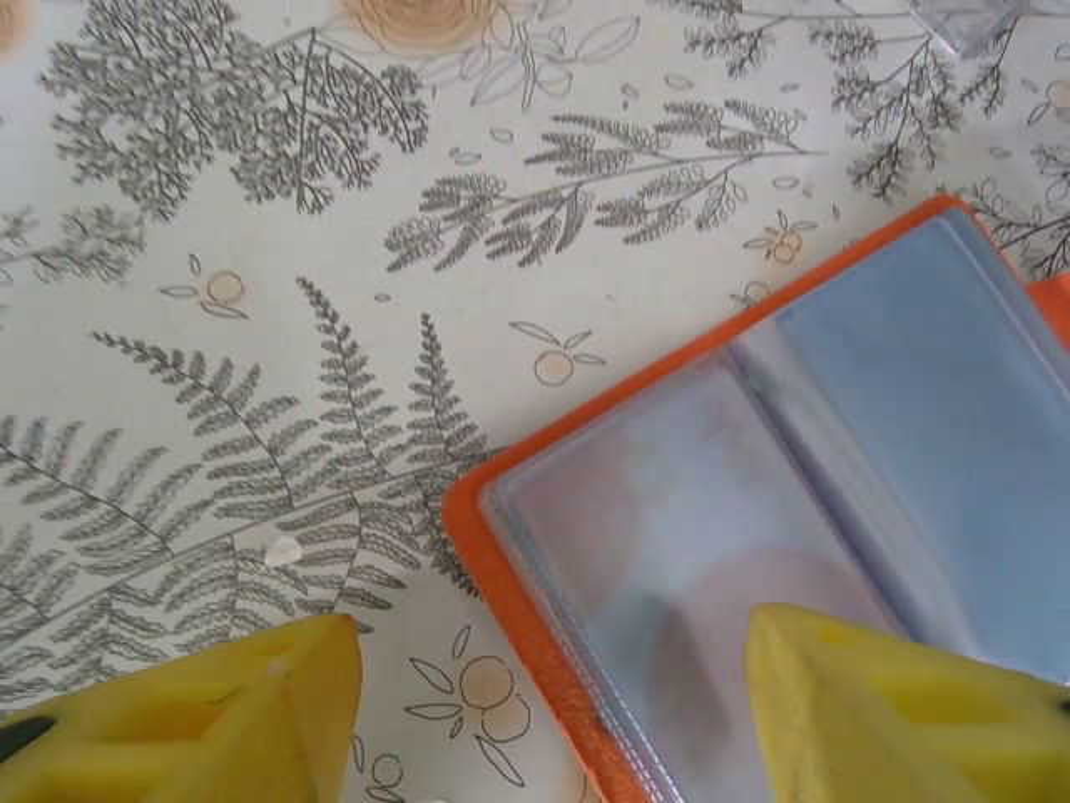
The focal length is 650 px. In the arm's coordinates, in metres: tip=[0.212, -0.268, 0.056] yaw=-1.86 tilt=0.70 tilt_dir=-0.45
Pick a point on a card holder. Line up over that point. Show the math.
Card holder: pixel (853, 455)
Spot straight below the gripper: (532, 624)
Error right in the picture ≈ 0.068 m
Error up in the picture ≈ 0.032 m
Picture right, in the arm's axes = (cos(yaw), sin(yaw)) = (cos(-1.86), sin(-1.86)) = (-0.285, -0.958)
Picture up, in the arm's axes = (-sin(yaw), cos(yaw)) = (0.958, -0.285)
Move = error right × picture right + error up × picture up = 0.068 × (-0.285, -0.958) + 0.032 × (0.958, -0.285) = (0.011, -0.074) m
Target = tip + move = (0.212, -0.268) + (0.011, -0.074) = (0.223, -0.342) m
Distance to move = √(0.011² + (-0.074)²) = 0.075 m
Lined up before moving (within 0.02 m)? 0.075 ≥ 0.02, so no
